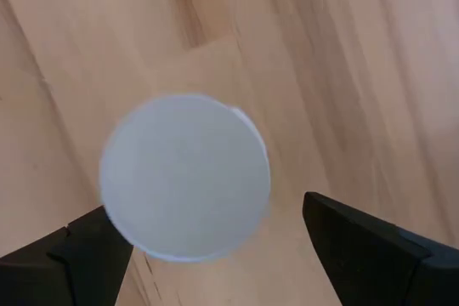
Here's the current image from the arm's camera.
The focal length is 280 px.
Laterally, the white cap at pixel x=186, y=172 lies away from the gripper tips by 1.4 centimetres left.
